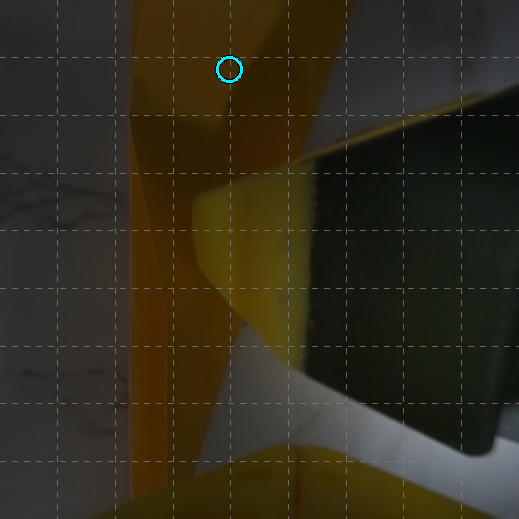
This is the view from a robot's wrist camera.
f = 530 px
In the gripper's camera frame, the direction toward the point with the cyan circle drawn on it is up.
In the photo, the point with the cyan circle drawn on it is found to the left of the gripper.
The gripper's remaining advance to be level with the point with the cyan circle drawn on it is 65 millimetres.
